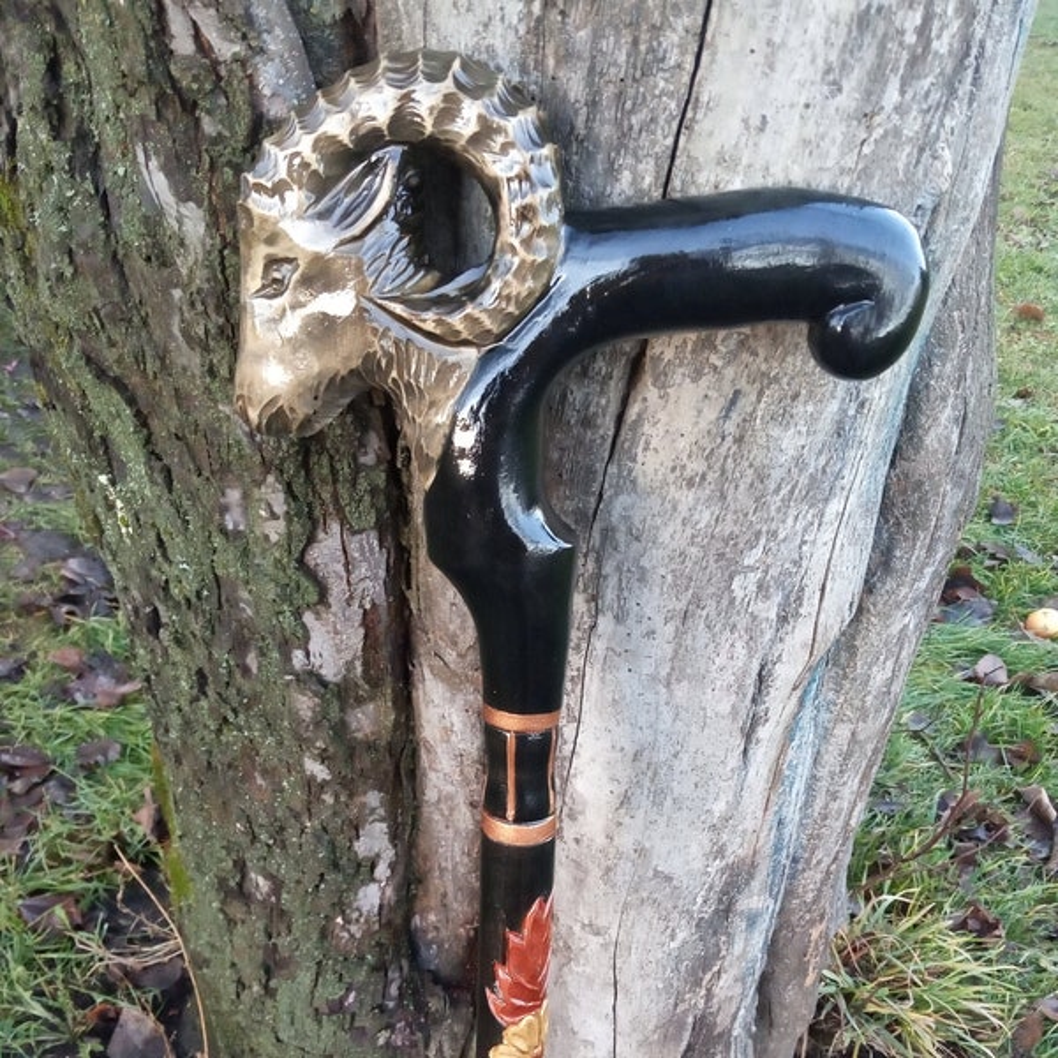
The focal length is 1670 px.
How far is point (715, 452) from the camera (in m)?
0.558
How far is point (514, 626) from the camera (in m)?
0.548
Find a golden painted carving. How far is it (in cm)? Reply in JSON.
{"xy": [372, 253], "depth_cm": 51.7}
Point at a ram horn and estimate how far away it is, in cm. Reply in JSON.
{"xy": [473, 143], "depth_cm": 49.0}
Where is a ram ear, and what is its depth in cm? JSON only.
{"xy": [348, 205], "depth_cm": 51.4}
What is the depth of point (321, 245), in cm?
51.4
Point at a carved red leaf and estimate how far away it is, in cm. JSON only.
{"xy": [524, 967], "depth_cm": 60.6}
